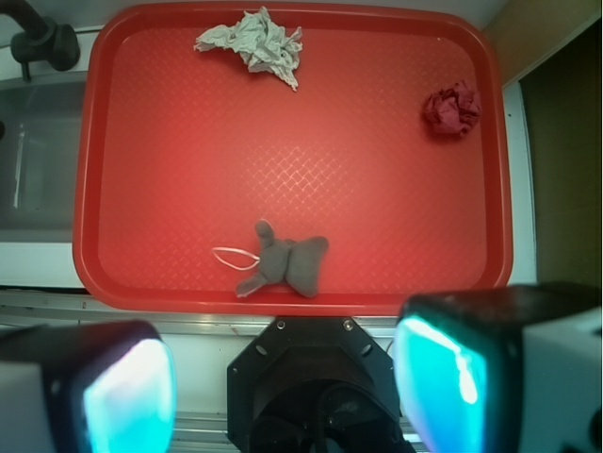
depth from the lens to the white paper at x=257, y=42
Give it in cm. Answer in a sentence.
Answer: From the viewpoint of this photo, the white paper at x=257, y=42 is 29.5 cm away.
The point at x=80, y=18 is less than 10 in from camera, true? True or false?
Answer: False.
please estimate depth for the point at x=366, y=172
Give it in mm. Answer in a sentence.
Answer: The range from the camera to the point at x=366, y=172 is 304 mm.
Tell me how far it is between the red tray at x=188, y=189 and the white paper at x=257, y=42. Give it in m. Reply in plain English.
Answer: Straight-line distance, the red tray at x=188, y=189 to the white paper at x=257, y=42: 0.157 m.
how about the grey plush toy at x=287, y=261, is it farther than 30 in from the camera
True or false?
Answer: False.
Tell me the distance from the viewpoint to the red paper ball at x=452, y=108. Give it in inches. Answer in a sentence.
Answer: The estimated depth of the red paper ball at x=452, y=108 from the camera is 11.3 in.
